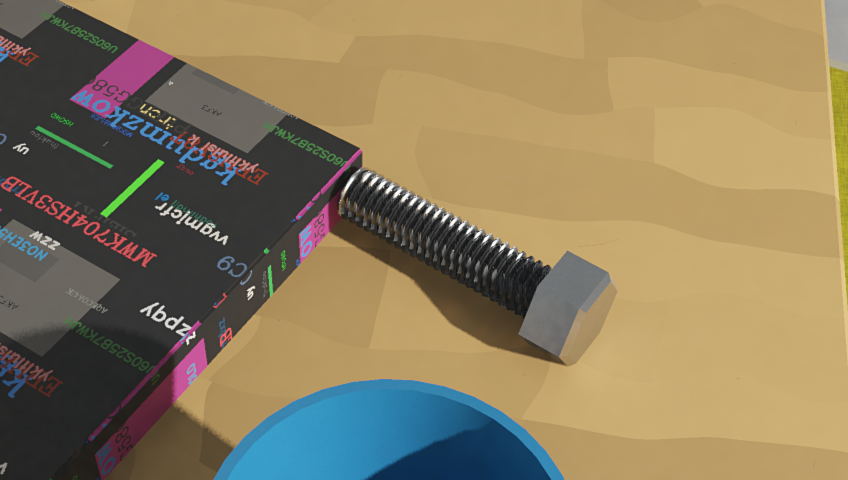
Input: Camera-wise, pixel (581, 440) or pixel (704, 34), which is closer? Return JSON.
Output: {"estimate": "pixel (581, 440)"}
Input: How far does the bolt at (487, 265) lie from the point of view of this shot? Give it in centimeters. Return JSON.
Output: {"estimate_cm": 46.4}
Input: Say which is nearer to the lens: pixel (389, 228) or pixel (661, 19). Return JSON.
Output: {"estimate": "pixel (389, 228)"}
